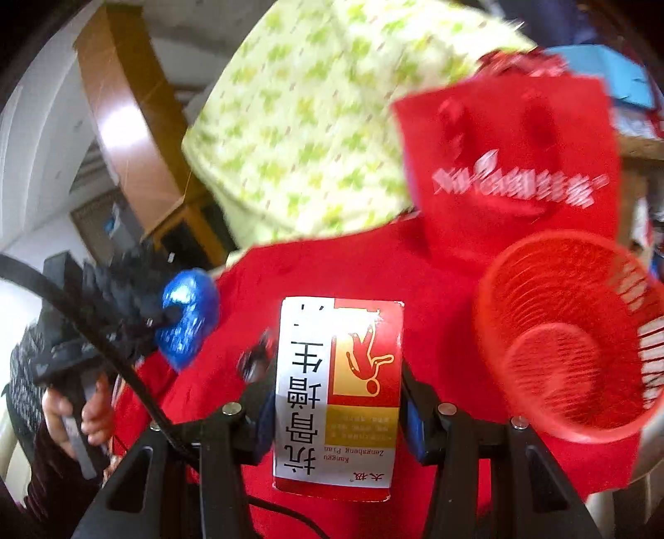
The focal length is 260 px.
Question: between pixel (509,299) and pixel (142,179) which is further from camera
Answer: Pixel (142,179) is the more distant one.

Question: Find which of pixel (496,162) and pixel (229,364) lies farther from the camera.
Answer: I'd go with pixel (229,364).

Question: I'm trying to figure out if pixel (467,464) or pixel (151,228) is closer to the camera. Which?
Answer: That's pixel (467,464).

